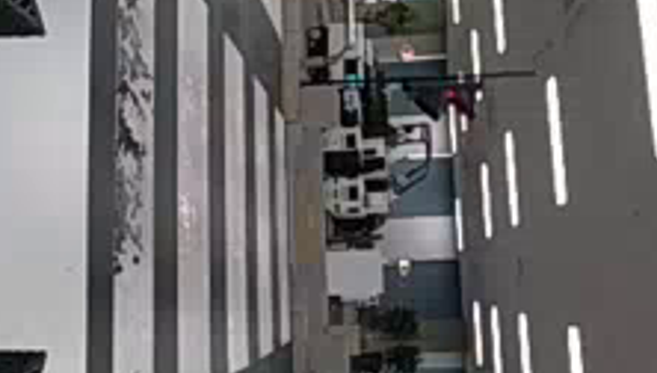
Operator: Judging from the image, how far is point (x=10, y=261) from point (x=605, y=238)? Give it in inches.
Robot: 209.9 inches.
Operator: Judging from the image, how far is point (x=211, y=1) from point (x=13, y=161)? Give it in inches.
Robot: 146.9 inches.
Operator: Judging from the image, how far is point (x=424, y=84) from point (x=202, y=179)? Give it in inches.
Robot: 145.9 inches.
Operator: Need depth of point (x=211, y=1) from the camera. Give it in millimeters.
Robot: 3999 millimeters.
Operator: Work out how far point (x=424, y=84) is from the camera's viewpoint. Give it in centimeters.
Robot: 674.7 centimeters.
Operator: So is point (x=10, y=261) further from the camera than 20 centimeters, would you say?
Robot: Yes.
